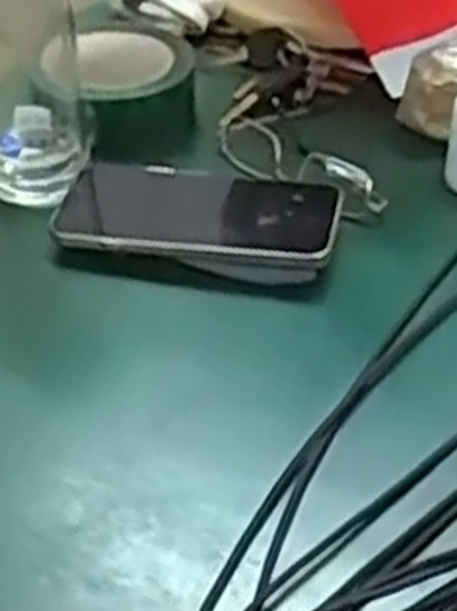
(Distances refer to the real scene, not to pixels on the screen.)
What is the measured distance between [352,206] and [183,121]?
15.0cm

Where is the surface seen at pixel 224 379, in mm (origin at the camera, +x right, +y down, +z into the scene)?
(-2, 38, 583)

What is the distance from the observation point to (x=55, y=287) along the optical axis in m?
0.64

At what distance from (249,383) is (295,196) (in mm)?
135

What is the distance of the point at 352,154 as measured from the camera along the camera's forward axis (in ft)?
2.35

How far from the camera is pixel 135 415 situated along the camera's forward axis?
1.854 ft

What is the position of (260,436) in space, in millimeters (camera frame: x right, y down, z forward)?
(16, 65, 559)

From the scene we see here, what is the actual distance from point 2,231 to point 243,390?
0.625 ft

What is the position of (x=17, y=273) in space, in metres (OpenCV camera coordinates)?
(-0.117, -0.017, 0.648)

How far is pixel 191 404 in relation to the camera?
0.57m

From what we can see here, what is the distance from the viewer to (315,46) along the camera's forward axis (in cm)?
83.3

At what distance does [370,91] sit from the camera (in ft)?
2.59

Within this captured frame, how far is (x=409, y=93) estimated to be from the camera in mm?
749

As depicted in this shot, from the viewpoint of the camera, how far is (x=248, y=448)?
0.55m

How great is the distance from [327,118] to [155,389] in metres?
0.27

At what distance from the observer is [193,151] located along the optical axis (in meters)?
0.77

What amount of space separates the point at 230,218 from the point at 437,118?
0.551ft
